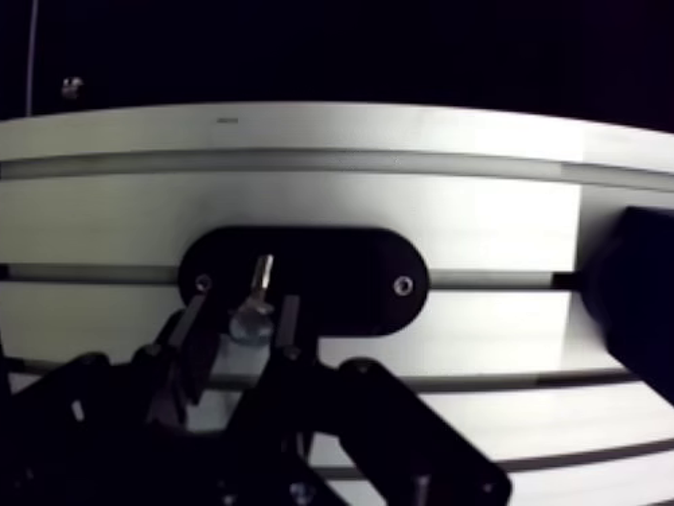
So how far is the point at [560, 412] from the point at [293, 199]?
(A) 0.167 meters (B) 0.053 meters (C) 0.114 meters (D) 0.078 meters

(A)

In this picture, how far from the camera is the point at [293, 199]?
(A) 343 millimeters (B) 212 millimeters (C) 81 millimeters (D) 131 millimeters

(B)

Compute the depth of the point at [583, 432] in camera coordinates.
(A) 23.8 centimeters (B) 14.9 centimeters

(A)

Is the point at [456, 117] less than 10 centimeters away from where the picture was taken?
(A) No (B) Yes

(A)

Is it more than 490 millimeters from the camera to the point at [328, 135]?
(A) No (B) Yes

(A)

